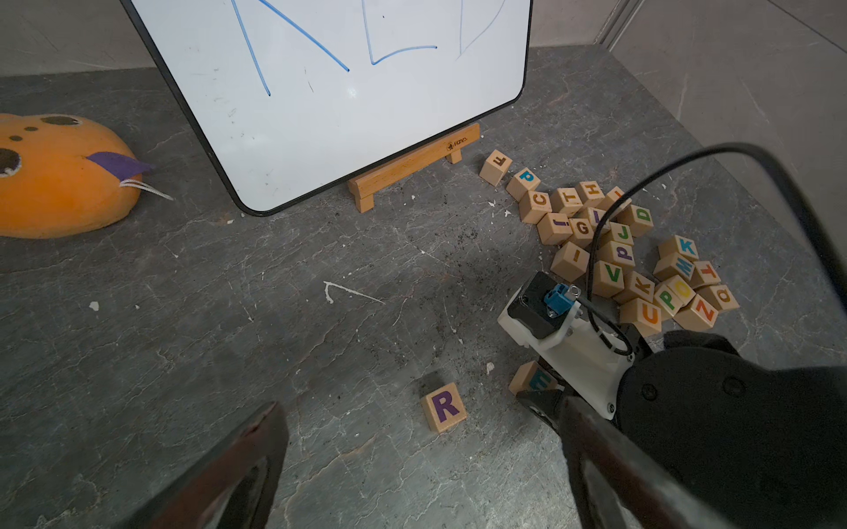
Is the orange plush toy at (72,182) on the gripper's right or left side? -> left
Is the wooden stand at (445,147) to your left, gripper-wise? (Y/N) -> N
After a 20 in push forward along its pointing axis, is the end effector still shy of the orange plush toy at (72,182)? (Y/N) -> N
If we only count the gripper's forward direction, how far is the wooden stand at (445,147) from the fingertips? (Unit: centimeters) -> 32.6
